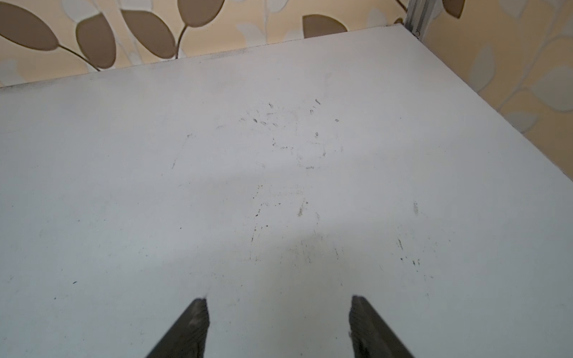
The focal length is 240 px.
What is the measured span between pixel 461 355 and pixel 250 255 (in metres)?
0.177

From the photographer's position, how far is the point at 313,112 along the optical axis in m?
0.351

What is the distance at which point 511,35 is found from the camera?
36.2 cm

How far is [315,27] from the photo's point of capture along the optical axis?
50.4cm

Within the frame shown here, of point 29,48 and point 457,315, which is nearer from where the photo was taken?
point 457,315

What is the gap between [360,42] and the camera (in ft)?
1.515

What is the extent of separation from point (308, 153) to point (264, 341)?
193 mm

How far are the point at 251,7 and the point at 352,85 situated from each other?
254 mm

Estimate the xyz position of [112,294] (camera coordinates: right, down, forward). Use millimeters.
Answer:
(-160, 99, 216)

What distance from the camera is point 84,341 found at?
0.195 meters

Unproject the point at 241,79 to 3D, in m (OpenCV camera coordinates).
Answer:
(-0.079, -0.164, 0.414)

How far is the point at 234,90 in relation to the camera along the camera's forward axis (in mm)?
395

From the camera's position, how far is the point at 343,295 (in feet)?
0.683

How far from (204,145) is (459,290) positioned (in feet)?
1.014

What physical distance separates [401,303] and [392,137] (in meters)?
0.187

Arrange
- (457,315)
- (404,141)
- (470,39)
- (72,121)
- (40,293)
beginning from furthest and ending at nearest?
1. (470,39)
2. (72,121)
3. (404,141)
4. (40,293)
5. (457,315)

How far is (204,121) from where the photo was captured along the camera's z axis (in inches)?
13.92

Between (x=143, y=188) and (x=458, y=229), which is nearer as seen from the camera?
(x=458, y=229)

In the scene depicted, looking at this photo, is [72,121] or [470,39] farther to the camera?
[470,39]

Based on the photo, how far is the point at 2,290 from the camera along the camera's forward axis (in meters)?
0.222

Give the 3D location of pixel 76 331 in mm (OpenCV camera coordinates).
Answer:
(-179, 121, 200)

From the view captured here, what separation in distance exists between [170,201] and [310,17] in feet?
1.440

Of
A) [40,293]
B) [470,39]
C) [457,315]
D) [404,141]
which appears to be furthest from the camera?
[470,39]
